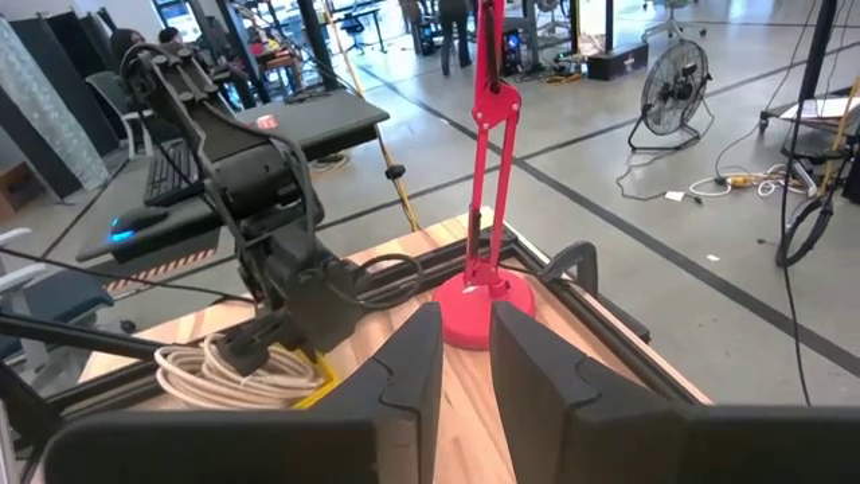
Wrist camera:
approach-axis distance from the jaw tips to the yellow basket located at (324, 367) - 32.1 centimeters.
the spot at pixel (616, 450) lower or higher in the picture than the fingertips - Lower.
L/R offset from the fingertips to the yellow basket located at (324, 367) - Left by 12.8 centimeters.
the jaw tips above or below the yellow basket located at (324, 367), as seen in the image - Above.
